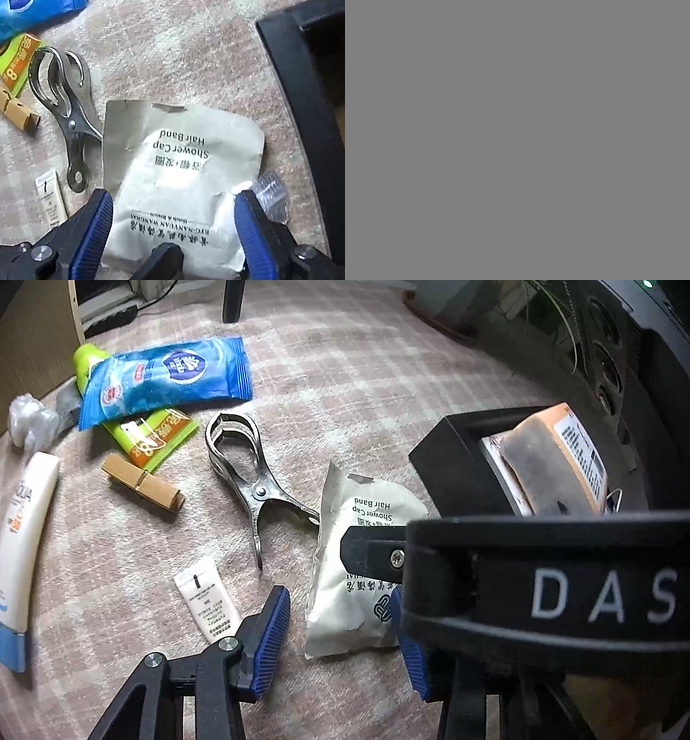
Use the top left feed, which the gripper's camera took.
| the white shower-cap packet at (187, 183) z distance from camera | 12.8 centimetres |
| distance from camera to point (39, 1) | 16.2 centimetres |
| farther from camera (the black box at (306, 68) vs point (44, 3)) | Point (44, 3) |
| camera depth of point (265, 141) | 13.1 centimetres |
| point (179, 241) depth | 12.9 centimetres |
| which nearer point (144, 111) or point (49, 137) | Point (144, 111) |
